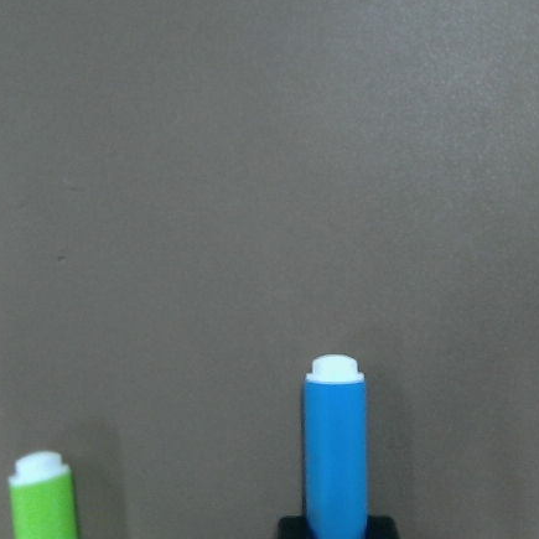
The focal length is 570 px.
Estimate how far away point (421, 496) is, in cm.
15.3
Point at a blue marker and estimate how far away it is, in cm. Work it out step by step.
Location: (333, 383)
Edges: (305, 446), (364, 446)
Span in pixels = 364 - 305 = 59 px
Actual span ≈ 1.5 cm
Distance = focal length * actual span / span in pixels = 570 * 1.5 / 59 = 14.5 cm
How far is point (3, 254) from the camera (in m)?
0.175
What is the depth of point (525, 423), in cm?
15.3
